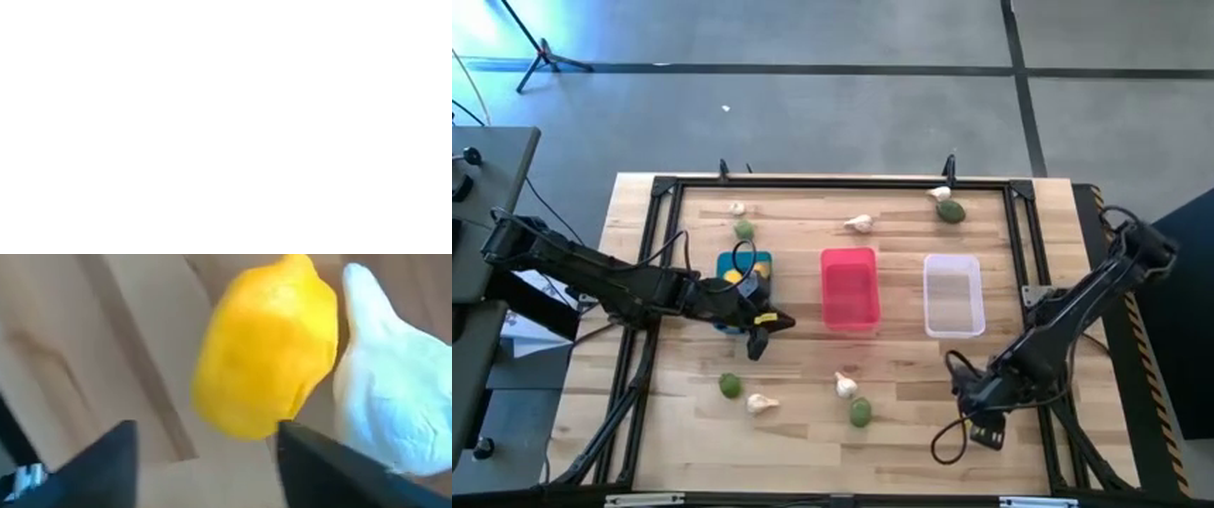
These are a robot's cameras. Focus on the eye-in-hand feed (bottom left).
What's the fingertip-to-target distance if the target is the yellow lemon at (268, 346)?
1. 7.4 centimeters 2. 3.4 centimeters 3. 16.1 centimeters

2.

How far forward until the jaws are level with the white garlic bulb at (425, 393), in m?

0.006 meters

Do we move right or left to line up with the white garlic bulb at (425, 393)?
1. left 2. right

2.

